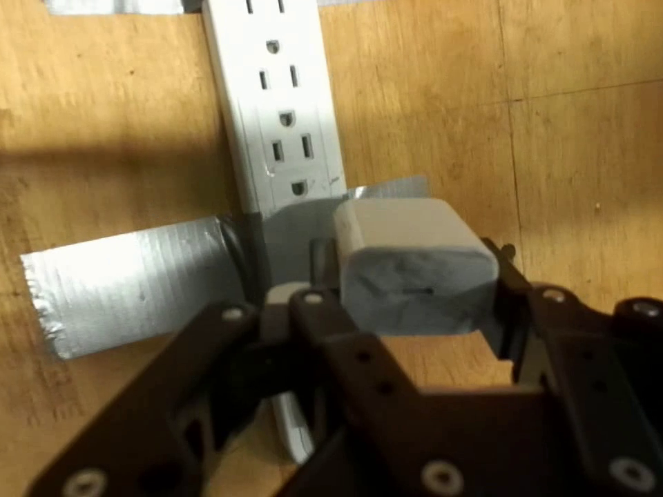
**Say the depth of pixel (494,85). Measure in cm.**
26.7 centimeters.

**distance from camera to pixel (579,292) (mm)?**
298 millimeters.

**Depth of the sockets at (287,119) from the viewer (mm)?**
212 millimeters.

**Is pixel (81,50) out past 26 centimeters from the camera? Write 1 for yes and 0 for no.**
0

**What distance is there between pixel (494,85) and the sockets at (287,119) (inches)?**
4.8 inches.

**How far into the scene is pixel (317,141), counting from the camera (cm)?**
21.2 centimeters.

